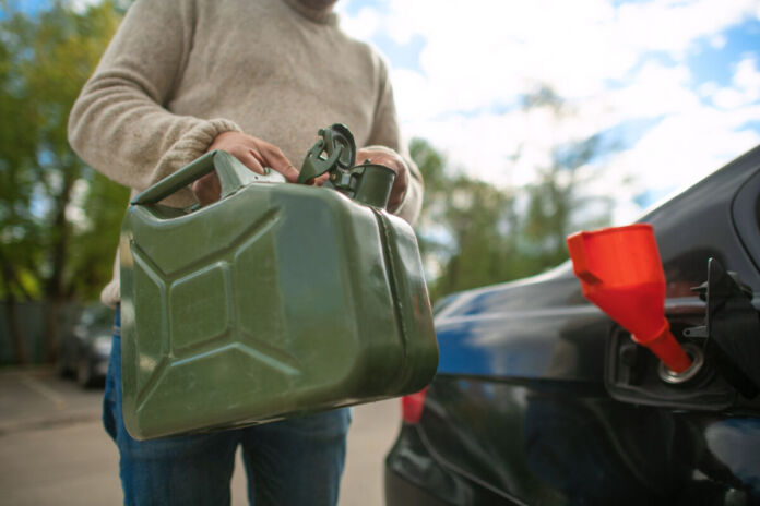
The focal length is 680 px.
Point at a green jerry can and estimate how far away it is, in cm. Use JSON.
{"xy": [271, 297], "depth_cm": 67.9}
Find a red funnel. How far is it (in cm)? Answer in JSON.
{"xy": [628, 285], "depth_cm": 84.2}
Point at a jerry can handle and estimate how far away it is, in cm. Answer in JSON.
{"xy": [202, 168], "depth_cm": 78.6}
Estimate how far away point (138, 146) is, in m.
0.882
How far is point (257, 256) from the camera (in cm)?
69.1
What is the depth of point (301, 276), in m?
0.674
